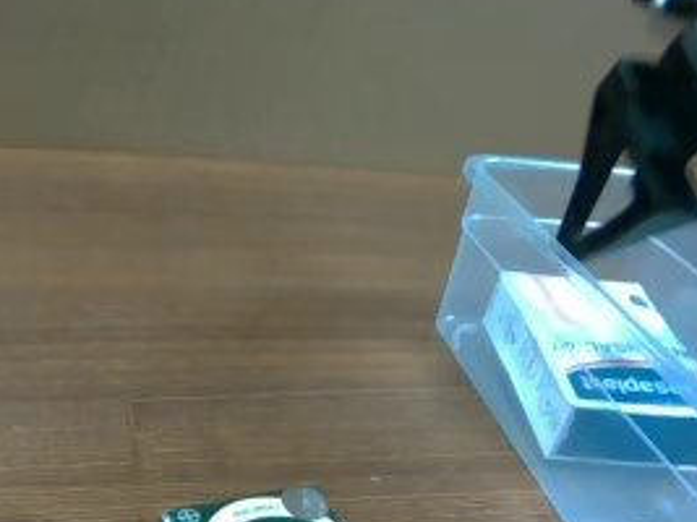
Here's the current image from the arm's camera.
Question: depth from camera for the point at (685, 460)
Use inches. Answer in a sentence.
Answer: The point at (685, 460) lies at roughly 13.1 inches from the camera.

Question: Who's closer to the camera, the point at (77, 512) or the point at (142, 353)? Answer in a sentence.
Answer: Between the point at (77, 512) and the point at (142, 353), the one more in the foreground is the point at (77, 512).

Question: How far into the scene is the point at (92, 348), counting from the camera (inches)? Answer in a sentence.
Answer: The z-distance from the camera to the point at (92, 348) is 15.7 inches.

